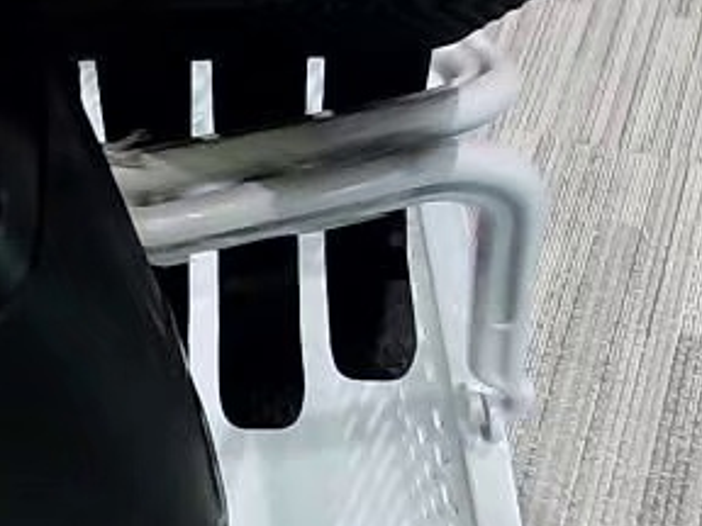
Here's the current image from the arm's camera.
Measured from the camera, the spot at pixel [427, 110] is 9.7 centimetres away.
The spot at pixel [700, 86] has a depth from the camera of 90.0 centimetres.
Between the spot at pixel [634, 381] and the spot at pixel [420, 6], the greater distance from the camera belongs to the spot at pixel [634, 381].
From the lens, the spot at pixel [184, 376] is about 8.4 centimetres away.
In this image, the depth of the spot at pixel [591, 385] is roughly 71.0 centimetres.
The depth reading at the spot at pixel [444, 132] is 10.2 centimetres.
